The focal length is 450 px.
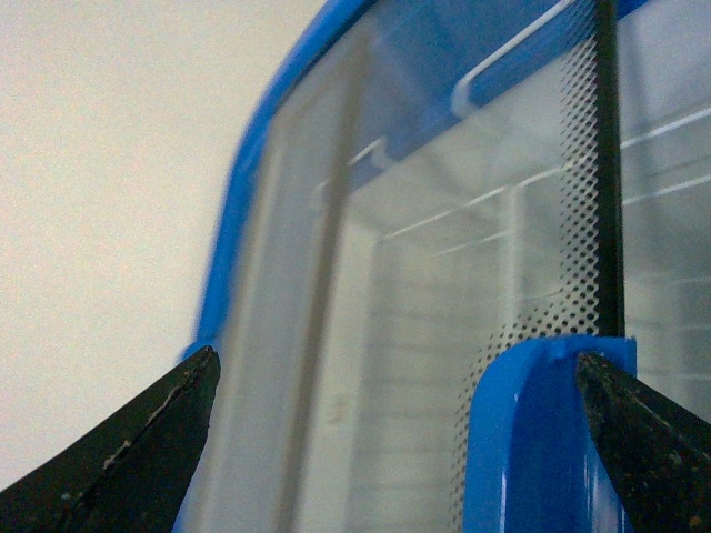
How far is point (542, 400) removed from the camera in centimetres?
9.4

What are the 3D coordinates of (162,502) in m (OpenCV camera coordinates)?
(-0.034, 0.041, 0.078)

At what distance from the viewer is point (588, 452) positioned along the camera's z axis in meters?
0.098

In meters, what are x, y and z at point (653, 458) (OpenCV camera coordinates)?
(0.052, 0.032, 0.076)

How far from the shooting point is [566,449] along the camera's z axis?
3.78 inches

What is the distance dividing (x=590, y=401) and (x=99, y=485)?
9.1cm

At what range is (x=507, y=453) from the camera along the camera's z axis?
0.088m

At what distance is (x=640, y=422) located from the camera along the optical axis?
79mm

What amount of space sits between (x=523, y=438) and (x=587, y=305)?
0.150 ft

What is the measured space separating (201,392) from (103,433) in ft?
0.069

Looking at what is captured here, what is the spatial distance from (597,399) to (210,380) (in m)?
0.081

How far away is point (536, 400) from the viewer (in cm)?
9.3

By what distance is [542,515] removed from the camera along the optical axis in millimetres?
90

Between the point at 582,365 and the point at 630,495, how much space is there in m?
0.026

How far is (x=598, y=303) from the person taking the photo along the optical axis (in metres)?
0.114

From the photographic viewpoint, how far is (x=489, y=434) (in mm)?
92

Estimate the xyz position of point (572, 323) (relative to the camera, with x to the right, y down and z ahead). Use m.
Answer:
(0.059, 0.014, 0.119)

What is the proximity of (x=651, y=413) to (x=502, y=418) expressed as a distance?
0.026 metres
